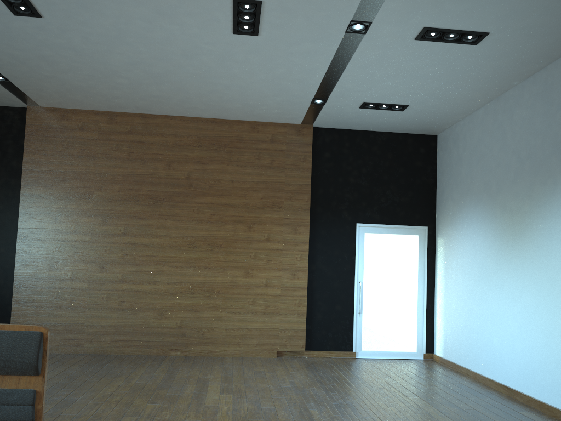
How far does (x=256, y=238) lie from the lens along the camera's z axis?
763 centimetres

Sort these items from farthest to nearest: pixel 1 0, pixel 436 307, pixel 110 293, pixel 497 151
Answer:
1. pixel 436 307
2. pixel 110 293
3. pixel 497 151
4. pixel 1 0

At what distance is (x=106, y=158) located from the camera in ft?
24.6

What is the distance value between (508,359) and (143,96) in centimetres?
586

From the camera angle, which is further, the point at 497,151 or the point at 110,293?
the point at 110,293

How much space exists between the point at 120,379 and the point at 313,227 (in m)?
3.68

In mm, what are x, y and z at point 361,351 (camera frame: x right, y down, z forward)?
(1306, 1904, 7790)

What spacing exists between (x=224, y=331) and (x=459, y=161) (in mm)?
4399

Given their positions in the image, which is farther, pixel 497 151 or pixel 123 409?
pixel 497 151

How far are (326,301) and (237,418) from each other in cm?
354

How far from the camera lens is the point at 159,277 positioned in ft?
24.4

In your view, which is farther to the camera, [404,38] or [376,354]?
[376,354]

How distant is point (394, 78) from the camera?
5.81 meters

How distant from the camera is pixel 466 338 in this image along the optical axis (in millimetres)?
6839

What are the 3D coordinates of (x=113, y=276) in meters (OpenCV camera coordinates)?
(-2.55, 0.66, 7.38)

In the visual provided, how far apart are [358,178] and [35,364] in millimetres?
6529

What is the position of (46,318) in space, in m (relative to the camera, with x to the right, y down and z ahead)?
(-3.49, 1.28, 7.25)

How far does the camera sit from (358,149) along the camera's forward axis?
800 centimetres

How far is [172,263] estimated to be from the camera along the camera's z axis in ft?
24.6

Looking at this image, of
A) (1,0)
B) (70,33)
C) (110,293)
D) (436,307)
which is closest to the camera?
(1,0)

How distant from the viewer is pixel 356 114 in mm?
7218

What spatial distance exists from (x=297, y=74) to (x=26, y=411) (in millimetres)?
4818

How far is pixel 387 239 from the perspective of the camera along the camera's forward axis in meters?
7.97
